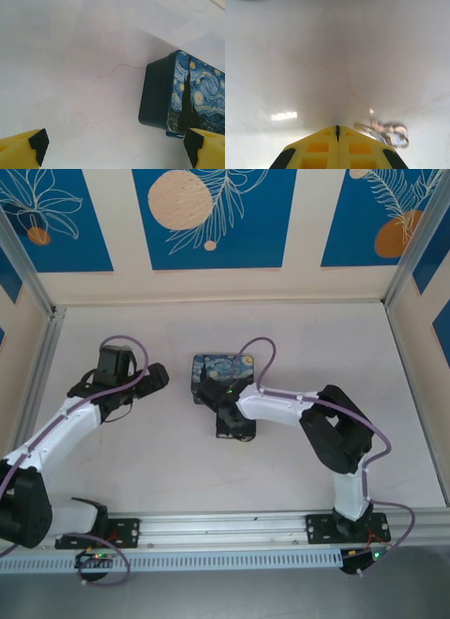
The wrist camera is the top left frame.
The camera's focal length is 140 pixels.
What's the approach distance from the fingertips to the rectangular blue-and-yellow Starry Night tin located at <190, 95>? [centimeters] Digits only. 11.8
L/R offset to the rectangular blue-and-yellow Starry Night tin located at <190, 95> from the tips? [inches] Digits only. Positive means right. 4.7
